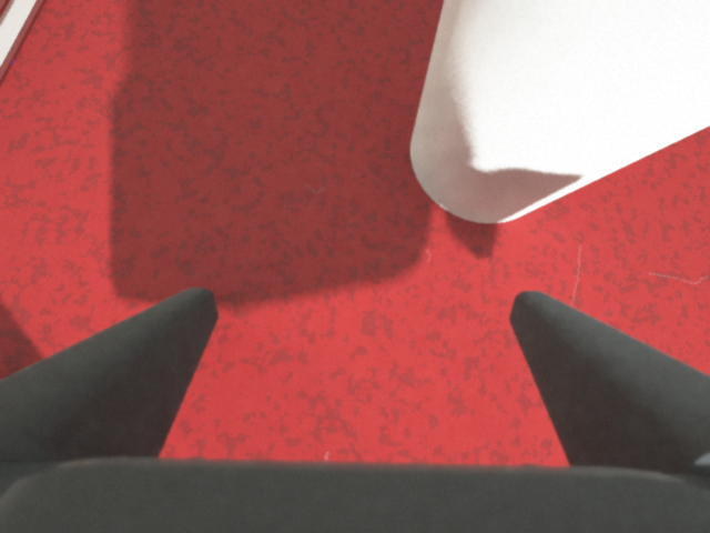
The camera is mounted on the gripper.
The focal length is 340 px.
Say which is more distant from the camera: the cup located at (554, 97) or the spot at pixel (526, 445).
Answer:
spot at pixel (526, 445)
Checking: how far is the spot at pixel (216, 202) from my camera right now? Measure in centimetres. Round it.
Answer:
11
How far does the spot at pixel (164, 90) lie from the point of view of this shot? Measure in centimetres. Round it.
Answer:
11
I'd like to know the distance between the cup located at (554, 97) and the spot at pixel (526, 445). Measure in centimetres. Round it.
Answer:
9
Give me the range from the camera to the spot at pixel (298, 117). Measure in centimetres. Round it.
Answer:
12
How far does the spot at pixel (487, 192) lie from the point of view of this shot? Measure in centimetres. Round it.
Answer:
9
